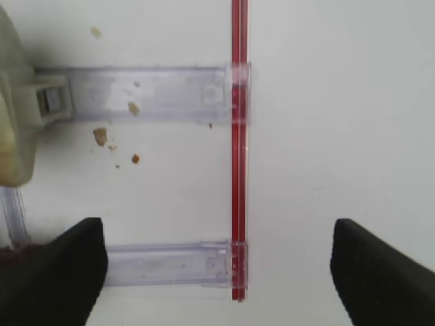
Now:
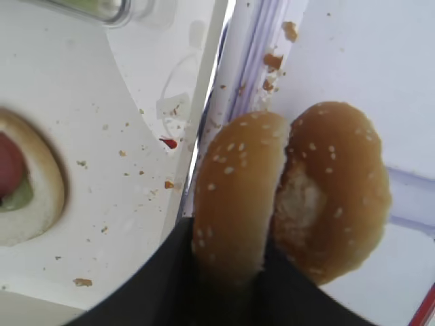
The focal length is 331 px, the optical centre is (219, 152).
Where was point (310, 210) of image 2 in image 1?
out of view
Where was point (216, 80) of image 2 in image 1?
out of view
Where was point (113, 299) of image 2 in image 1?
on the gripper
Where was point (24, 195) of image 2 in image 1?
out of view
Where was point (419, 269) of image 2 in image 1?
[211, 159]
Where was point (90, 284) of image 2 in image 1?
out of view
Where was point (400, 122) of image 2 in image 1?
[121, 24]
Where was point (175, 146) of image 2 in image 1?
out of view
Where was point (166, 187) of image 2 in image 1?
out of view
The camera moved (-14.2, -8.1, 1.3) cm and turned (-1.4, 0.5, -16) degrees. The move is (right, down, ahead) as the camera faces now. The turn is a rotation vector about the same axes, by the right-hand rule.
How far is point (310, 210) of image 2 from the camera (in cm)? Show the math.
In image 1: out of view, so can't triangulate
Depth by eye ≈ 12.9 cm
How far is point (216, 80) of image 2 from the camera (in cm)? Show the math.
In image 1: out of view, so can't triangulate
Depth by eye ≈ 18.9 cm
